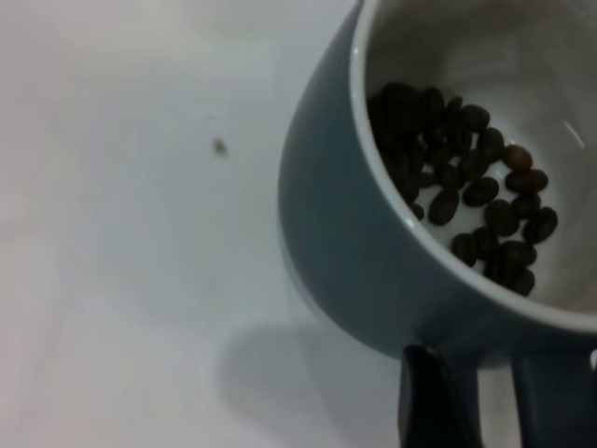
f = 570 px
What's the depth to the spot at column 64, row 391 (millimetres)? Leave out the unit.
158
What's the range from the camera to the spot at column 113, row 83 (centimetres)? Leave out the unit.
17.7
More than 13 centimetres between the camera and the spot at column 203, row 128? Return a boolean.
True
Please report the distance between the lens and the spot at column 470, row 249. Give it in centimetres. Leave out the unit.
18.2
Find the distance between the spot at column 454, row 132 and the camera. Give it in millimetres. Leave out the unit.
187
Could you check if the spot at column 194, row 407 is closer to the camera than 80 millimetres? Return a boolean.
False
